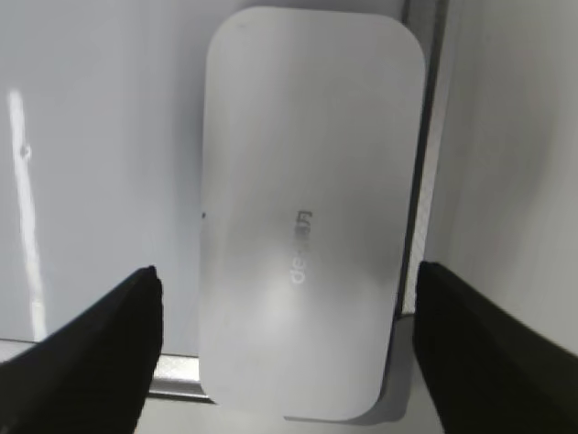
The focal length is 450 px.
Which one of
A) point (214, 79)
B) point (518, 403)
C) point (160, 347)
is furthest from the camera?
point (214, 79)

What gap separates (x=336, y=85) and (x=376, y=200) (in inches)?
1.53

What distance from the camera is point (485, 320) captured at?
0.09m

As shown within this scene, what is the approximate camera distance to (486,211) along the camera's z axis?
17.5cm

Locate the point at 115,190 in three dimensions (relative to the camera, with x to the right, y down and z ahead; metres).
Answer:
(-0.068, -0.010, 0.176)

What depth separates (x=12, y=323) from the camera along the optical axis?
0.641ft

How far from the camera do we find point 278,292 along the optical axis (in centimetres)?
15.8

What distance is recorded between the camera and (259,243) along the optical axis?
0.15 m

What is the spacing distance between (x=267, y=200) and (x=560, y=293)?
126mm

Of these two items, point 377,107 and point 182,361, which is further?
point 182,361

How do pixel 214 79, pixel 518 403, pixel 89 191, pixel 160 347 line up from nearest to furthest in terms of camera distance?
pixel 518 403 < pixel 160 347 < pixel 214 79 < pixel 89 191

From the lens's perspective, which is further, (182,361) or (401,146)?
(182,361)

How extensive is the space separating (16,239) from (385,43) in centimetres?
16.0

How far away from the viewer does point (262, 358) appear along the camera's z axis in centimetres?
16.5

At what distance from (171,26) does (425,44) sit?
3.50 inches

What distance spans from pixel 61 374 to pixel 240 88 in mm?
97

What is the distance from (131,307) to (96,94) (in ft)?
0.33

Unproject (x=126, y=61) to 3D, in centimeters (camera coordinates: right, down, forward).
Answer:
(-5.9, -5.6, 16.2)

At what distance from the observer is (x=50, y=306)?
0.631ft

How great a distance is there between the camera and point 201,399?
0.672 feet

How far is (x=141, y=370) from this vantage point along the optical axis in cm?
10.6

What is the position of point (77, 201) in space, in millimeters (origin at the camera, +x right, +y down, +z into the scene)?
(-83, -6, 178)

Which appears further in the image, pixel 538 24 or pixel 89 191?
pixel 89 191
